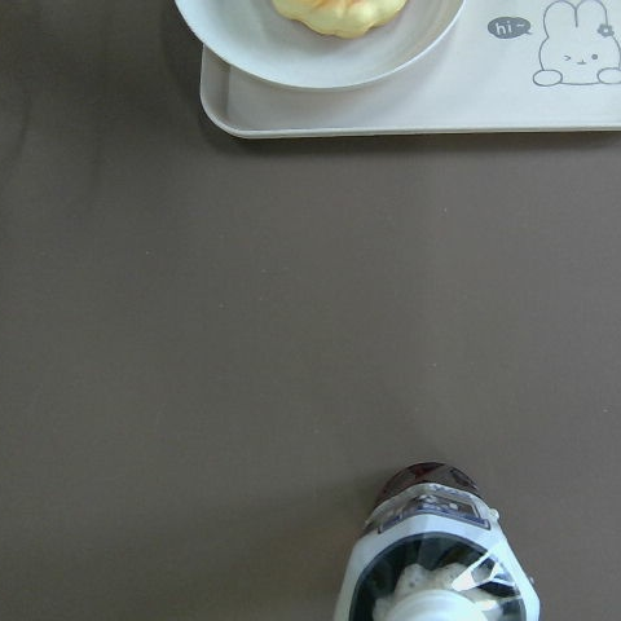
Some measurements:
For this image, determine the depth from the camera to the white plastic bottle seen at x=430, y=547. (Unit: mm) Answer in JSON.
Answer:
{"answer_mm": 181}
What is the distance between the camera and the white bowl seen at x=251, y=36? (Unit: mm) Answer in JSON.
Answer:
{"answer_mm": 395}
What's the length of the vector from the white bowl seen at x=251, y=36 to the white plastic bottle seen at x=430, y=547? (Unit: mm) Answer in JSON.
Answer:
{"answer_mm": 347}
